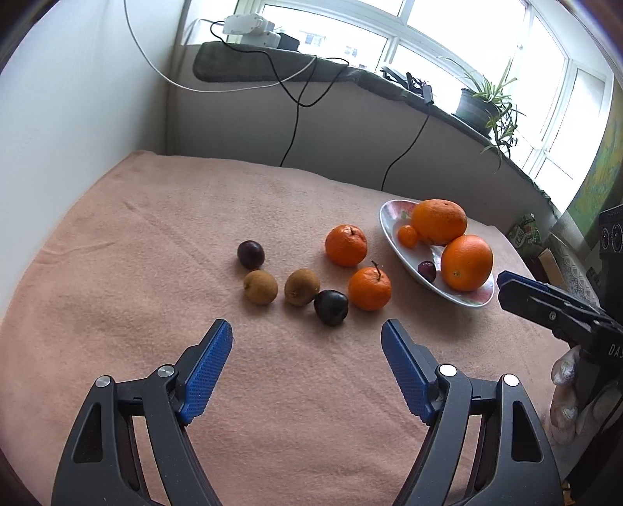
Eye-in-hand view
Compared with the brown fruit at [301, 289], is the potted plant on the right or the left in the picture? Right.
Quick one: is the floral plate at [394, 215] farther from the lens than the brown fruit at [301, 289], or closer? Farther.
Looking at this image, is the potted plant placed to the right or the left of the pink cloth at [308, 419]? Right.
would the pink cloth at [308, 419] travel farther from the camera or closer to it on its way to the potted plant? Farther.
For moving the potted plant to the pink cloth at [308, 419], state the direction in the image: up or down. Down.
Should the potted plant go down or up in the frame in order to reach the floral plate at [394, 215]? Down.
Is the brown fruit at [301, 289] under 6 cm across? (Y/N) Y.
